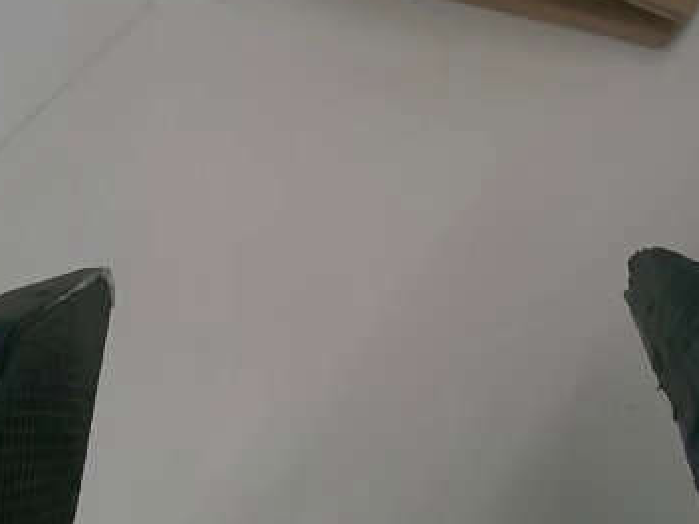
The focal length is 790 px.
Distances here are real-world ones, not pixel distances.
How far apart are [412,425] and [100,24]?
212mm

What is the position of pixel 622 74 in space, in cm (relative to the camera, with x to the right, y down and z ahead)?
(7.2, -5.0, 20.7)

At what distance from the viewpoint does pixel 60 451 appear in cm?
8.1

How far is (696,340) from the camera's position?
0.087 meters

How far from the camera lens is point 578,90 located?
0.209 metres

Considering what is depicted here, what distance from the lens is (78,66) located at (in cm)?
28.9

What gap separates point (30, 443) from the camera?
72mm

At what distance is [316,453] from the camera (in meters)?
0.172

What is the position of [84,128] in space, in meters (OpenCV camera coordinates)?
(-0.093, -0.047, 0.272)

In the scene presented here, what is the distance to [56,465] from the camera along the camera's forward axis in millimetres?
79

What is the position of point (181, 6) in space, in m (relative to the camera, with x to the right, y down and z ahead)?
(-0.062, -0.095, 0.285)

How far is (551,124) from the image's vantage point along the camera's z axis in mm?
207

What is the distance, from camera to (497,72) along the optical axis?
22.1 cm
